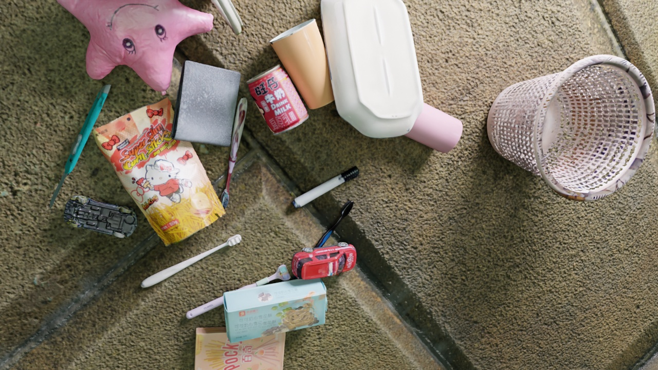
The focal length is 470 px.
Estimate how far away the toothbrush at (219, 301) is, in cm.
82.0
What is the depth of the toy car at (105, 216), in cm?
72.9
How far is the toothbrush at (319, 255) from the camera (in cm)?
84.7
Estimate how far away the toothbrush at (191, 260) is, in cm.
78.8
